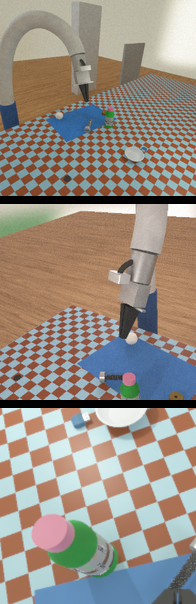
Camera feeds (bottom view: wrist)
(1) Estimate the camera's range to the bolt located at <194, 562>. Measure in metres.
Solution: 0.241 metres or so.
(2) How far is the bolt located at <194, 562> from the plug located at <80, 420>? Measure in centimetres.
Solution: About 27.6 centimetres apart.
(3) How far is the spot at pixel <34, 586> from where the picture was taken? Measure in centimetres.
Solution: Approximately 32.7 centimetres.
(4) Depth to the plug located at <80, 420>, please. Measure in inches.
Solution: It's roughly 16.0 inches from the lens.
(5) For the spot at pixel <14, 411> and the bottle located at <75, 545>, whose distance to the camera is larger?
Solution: The spot at pixel <14, 411>, by depth.
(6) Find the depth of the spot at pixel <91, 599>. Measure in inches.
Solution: It's 11.5 inches away.
